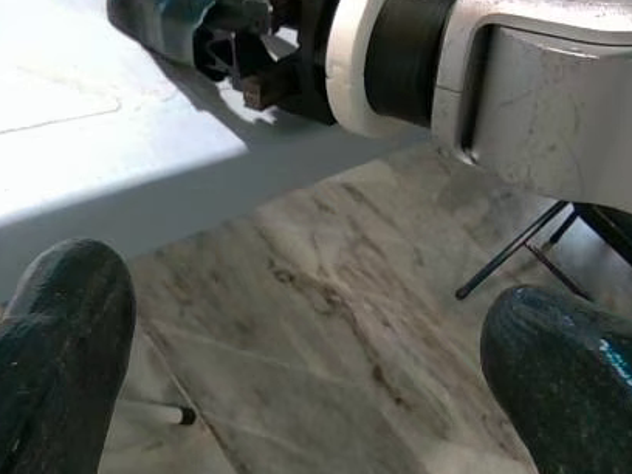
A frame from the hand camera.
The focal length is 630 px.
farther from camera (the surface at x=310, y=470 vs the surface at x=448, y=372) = The surface at x=448, y=372.
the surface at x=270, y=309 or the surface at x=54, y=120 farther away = The surface at x=270, y=309.
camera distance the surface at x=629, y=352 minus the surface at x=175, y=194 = -13 cm.
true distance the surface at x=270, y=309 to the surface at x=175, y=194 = 88 cm.
